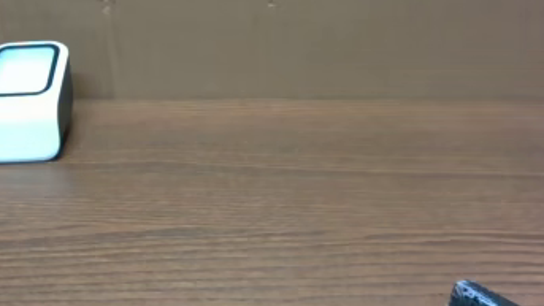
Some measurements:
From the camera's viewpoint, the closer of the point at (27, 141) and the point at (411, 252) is the point at (411, 252).
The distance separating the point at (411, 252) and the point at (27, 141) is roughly 35.2 centimetres.
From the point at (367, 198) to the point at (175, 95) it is 28.6 centimetres.
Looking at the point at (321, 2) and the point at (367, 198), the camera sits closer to the point at (367, 198).
